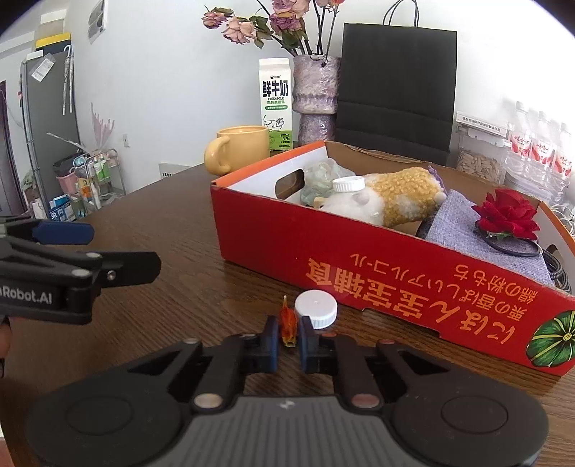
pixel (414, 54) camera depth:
36.4 cm
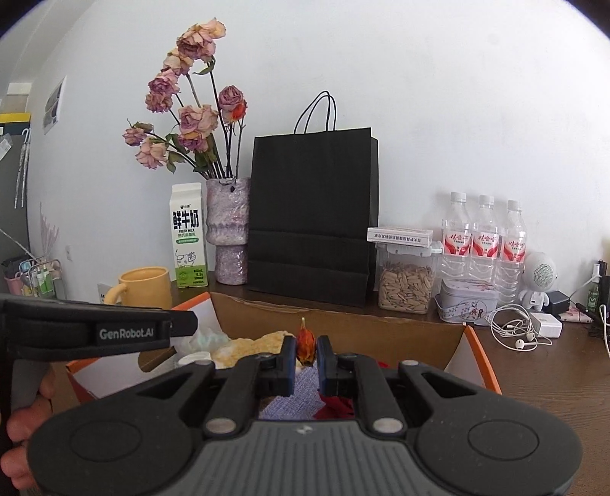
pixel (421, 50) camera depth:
43.8 cm
